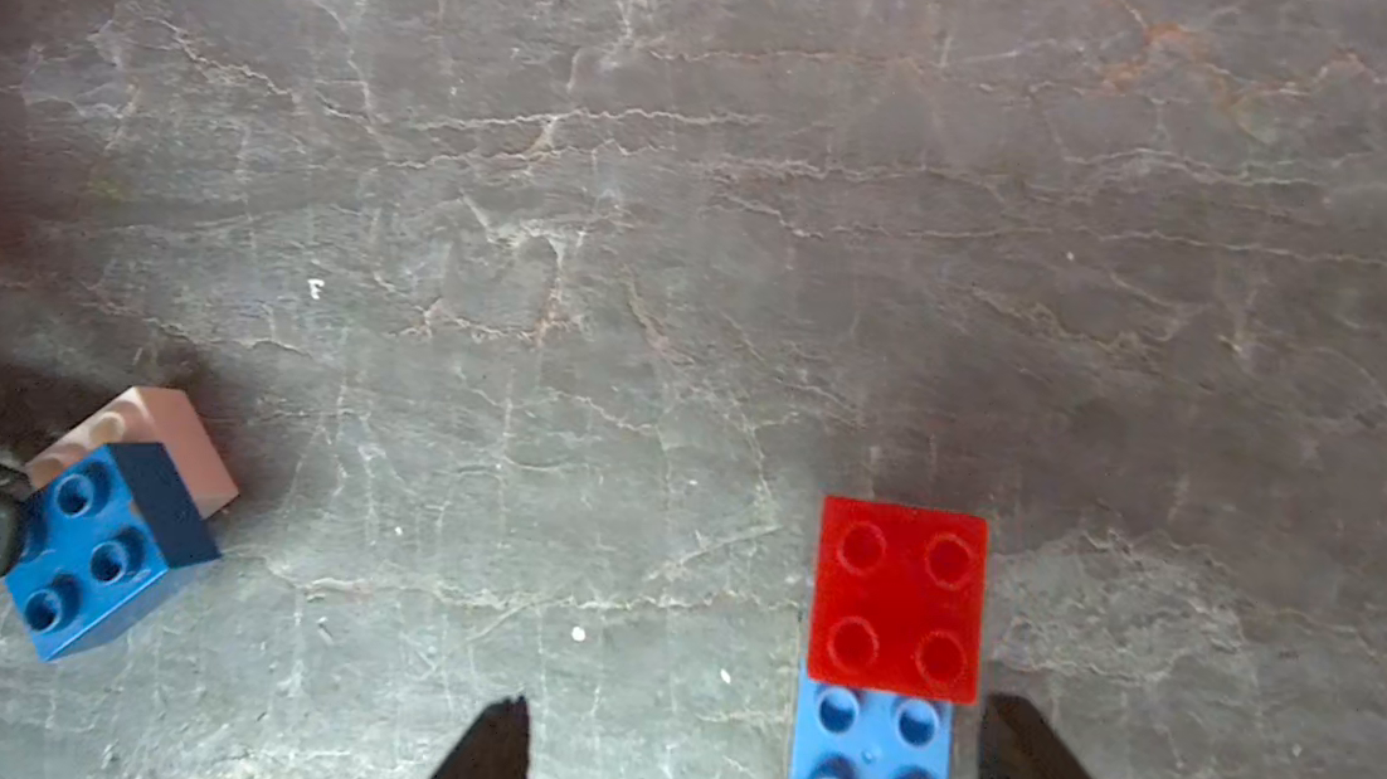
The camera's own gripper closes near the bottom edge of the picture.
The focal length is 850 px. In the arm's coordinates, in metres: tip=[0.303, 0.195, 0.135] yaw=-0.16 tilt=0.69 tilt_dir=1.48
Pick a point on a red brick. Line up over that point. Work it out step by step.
Red brick: at (895, 598)
Where the gripper would land: (776, 607)
Offset right in the image ~ 0.024 m
Offset up in the image ~ 0.009 m
Image right, in the arm's axes = (cos(yaw), sin(yaw)) = (cos(-0.16), sin(-0.16)) = (0.987, -0.159)
Image up, in the arm's axes = (-sin(yaw), cos(yaw)) = (0.159, 0.987)
Move = offset right * image right + offset up * image up = 0.024 * (0.987, -0.159) + 0.009 * (0.159, 0.987) = (0.025, 0.005) m
Goal = tip + move = (0.303, 0.195) + (0.025, 0.005) = (0.328, 0.200) m
Length of the move = sqrt(0.025**2 + 0.005**2) = 0.025 m
Lined up before moving (within 0.02 m)? 0.025 >= 0.02, so no
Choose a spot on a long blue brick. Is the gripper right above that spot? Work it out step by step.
Long blue brick: at (870, 772)
Where the gripper would land: (776, 607)
Offset right in the image ~ 0.020 m
Offset up in the image ~ -0.024 m
Image right, in the arm's axes = (cos(yaw), sin(yaw)) = (cos(-0.16), sin(-0.16)) = (0.987, -0.159)
Image up, in the arm's axes = (-sin(yaw), cos(yaw)) = (0.159, 0.987)
Move = offset right * image right + offset up * image up = 0.020 * (0.987, -0.159) + (-0.024) * (0.159, 0.987) = (0.016, -0.027) m
Goal = tip + move = (0.303, 0.195) + (0.016, -0.027) = (0.319, 0.168) m
Length of the move = sqrt(0.016**2 + (-0.027)**2) = 0.031 m
Lined up (within 0.02 m)? 0.031 >= 0.02, so no
